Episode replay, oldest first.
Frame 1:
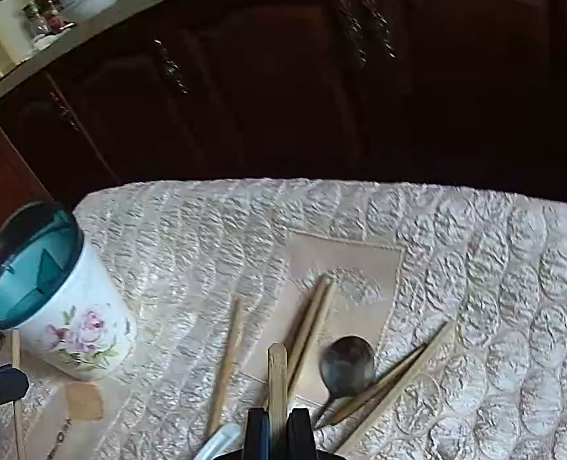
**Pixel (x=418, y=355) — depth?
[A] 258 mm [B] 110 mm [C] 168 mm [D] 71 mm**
A

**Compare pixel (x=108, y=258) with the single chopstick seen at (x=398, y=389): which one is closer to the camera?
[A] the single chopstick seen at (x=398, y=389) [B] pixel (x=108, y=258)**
A

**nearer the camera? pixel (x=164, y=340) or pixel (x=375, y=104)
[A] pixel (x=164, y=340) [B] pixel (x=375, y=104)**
A

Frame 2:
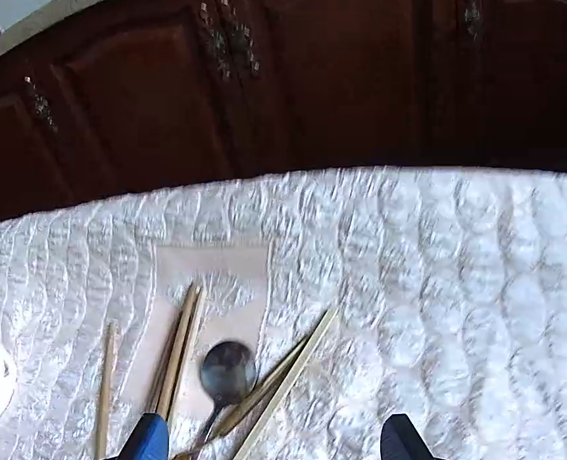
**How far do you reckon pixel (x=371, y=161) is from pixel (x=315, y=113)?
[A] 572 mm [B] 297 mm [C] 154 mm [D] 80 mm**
C

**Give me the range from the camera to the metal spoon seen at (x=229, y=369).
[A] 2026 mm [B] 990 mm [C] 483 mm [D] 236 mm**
D

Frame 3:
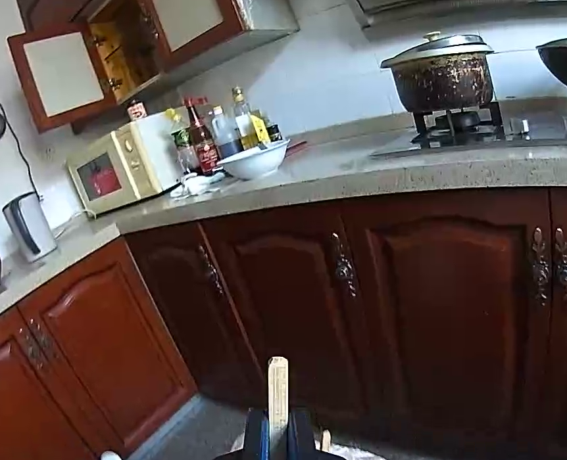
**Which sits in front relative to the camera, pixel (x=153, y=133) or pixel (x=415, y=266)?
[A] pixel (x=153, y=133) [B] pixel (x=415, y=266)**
B

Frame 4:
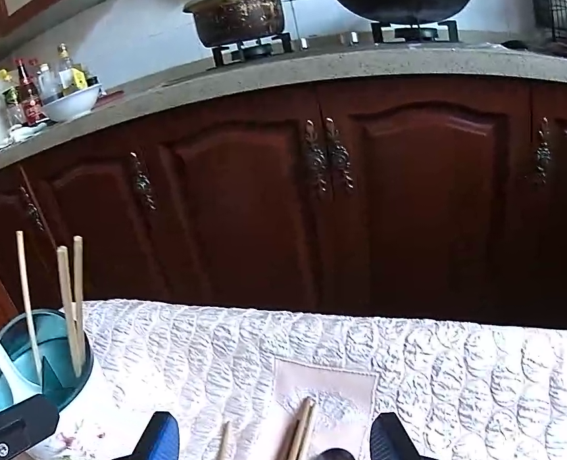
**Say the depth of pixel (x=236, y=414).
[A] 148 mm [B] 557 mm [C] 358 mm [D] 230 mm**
C

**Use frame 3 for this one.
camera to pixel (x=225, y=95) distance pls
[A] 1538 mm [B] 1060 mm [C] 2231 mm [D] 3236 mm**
A

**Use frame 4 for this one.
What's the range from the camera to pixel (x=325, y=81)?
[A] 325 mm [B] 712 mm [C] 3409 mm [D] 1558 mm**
B

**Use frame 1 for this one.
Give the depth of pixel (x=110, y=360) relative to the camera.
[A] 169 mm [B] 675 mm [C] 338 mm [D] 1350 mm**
C

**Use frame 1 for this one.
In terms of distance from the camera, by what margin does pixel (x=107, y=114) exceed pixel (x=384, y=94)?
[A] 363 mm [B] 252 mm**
B

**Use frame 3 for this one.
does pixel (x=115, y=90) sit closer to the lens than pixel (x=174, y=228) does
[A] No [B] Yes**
A

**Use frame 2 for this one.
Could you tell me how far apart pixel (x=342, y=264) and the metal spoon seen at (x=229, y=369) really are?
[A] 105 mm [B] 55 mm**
A

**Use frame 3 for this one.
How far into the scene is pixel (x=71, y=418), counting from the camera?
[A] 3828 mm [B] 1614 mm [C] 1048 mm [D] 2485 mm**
C

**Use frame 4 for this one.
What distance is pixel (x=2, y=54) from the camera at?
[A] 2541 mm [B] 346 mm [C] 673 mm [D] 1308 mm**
D

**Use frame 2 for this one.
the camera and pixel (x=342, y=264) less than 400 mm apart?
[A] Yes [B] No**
A

